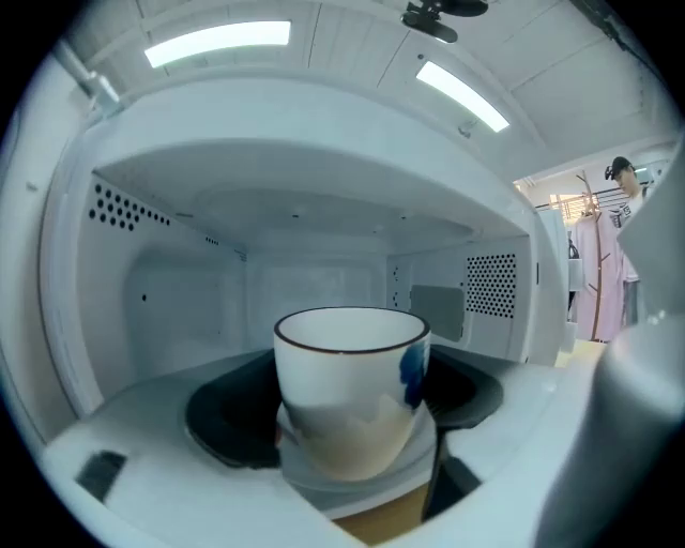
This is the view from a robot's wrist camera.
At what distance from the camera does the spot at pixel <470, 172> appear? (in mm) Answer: Maybe 70 mm.
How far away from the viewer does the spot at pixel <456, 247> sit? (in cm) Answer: Roughly 19.4 cm from the viewpoint.
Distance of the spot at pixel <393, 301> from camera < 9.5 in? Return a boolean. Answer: False
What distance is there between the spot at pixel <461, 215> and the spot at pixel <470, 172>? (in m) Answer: About 0.030 m.
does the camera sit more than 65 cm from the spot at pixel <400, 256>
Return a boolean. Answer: False
